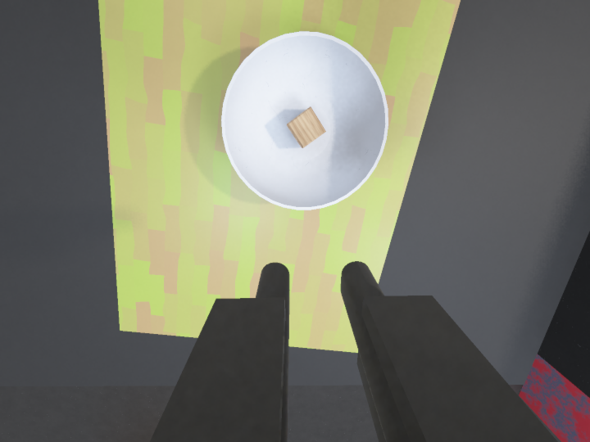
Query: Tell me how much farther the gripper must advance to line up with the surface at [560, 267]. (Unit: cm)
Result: 20.8 centimeters
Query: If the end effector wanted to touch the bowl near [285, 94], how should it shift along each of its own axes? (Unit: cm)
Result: 1.8 centimeters to the left, 10.9 centimeters up and 19.6 centimeters forward
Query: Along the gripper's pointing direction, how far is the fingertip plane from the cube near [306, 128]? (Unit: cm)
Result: 16.7 centimeters
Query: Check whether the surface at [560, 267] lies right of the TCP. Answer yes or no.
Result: Yes
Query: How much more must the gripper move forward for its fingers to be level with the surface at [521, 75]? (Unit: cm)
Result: 21.1 centimeters
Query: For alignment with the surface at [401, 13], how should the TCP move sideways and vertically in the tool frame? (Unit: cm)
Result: 10.2 centimeters to the right and 18.6 centimeters up
